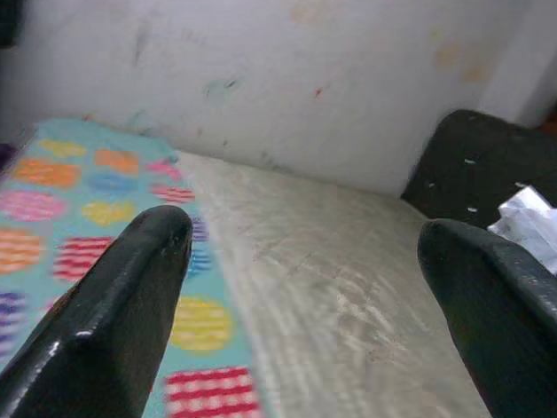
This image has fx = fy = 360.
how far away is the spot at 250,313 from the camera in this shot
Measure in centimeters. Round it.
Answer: 70 centimeters
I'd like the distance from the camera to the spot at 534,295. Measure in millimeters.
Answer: 63 millimeters
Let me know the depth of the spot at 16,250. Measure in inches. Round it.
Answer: 25 inches
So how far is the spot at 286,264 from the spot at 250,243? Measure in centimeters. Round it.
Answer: 11 centimeters
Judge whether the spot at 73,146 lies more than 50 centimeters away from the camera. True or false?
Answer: True
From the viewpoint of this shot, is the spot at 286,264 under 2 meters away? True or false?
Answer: True
